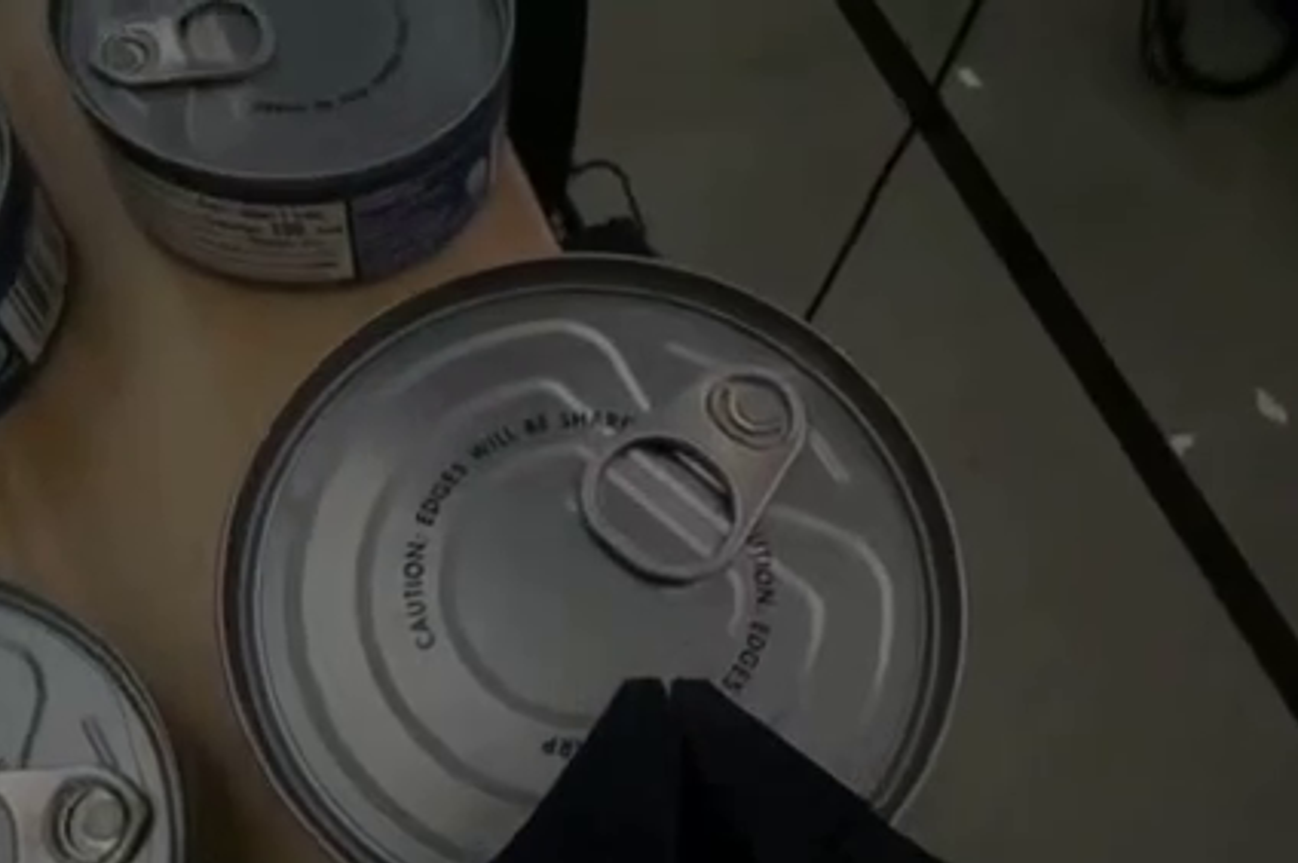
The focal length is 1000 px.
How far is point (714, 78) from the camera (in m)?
1.543
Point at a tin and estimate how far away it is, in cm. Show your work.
Position in the image: (595, 488)
Opposite edges: (223, 640), (939, 489)
Size in pixels = √((939 − 223)² + (640 − 489)²) = 732 px
Physical size ≈ 10.4 cm
Distance from the camera = focal length × physical size / size in pixels = 1000 × 10.4 / 732 = 14.2 cm
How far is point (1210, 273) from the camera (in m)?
1.465
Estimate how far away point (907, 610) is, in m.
0.142
